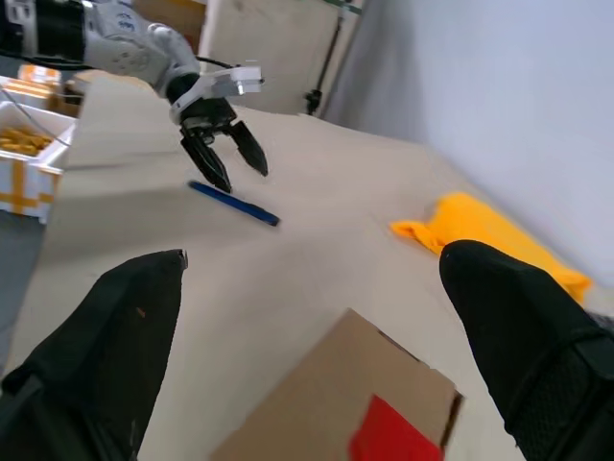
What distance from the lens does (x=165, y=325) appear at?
87mm

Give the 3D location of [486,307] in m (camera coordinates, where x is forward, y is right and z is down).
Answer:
(0.081, 0.040, 0.017)

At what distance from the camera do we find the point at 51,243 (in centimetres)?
34.1

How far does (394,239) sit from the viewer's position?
55.3 cm

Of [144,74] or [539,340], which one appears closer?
[539,340]

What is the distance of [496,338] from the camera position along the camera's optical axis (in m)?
0.078

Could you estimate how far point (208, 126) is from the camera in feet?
1.321

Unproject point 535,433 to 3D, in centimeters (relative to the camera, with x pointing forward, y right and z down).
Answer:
(6.7, 4.2, 3.6)

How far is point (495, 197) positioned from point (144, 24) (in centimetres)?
86.1

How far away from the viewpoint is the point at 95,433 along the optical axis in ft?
0.200

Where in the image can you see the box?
[335, 402]

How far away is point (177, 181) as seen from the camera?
1.578 feet

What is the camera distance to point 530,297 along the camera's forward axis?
0.219 feet

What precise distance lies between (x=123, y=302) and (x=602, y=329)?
0.265 feet

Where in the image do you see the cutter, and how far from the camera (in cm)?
(235, 205), 47.4 cm

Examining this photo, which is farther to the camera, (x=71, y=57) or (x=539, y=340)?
(x=71, y=57)

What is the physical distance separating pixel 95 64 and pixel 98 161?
0.148m

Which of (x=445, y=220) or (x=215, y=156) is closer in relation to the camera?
(x=215, y=156)
